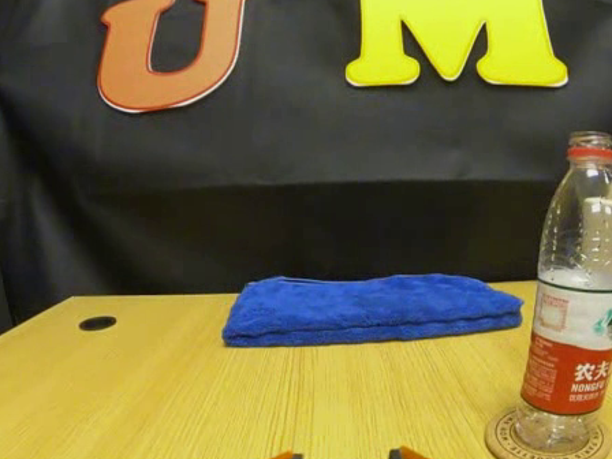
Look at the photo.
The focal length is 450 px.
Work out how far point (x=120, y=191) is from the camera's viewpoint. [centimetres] 66.1 centimetres.
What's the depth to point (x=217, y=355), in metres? 0.410 metres.
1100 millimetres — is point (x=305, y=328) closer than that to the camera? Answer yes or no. Yes.
